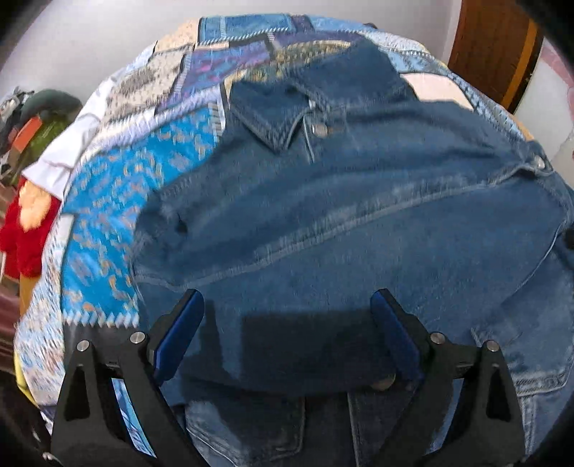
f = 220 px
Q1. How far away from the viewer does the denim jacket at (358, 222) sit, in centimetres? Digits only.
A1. 13.6

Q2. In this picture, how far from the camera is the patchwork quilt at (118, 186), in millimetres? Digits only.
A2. 232

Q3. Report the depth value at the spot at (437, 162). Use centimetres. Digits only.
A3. 15.2

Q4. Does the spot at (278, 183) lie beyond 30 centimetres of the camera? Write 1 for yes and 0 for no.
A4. 0

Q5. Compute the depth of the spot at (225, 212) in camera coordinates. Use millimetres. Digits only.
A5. 177

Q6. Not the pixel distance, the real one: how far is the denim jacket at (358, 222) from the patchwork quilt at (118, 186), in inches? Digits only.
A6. 11.7

